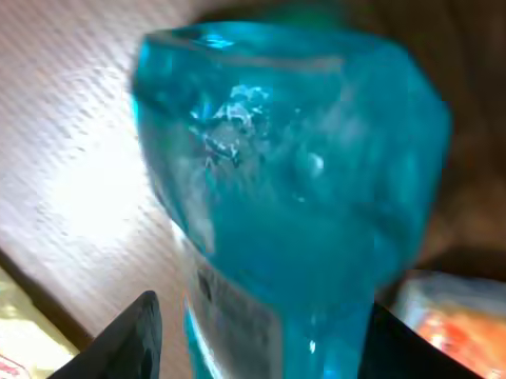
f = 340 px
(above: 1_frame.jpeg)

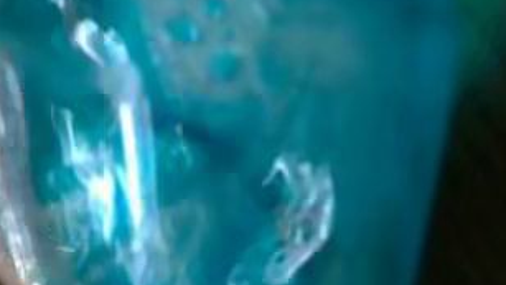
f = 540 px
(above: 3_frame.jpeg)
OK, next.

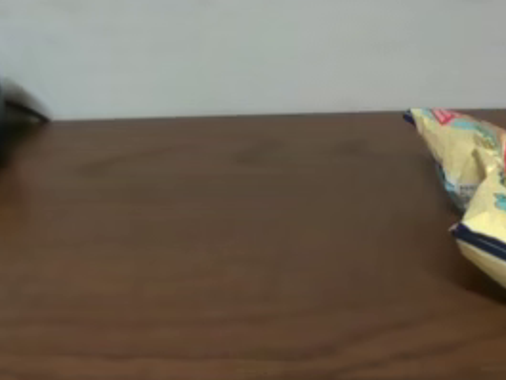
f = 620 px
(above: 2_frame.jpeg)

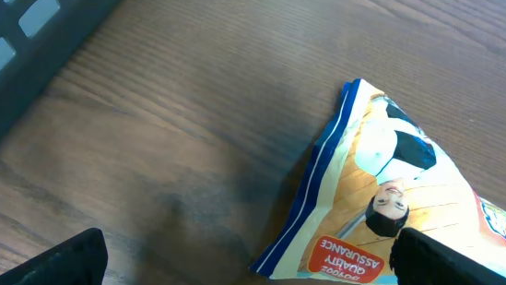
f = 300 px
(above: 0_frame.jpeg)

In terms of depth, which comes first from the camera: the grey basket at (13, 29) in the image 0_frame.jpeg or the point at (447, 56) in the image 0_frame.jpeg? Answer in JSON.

{"value": "grey basket at (13, 29) in the image 0_frame.jpeg"}

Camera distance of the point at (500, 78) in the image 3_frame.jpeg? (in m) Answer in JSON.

{"value_m": 0.080}

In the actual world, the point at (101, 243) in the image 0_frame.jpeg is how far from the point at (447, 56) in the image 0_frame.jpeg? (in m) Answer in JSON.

{"value_m": 0.281}

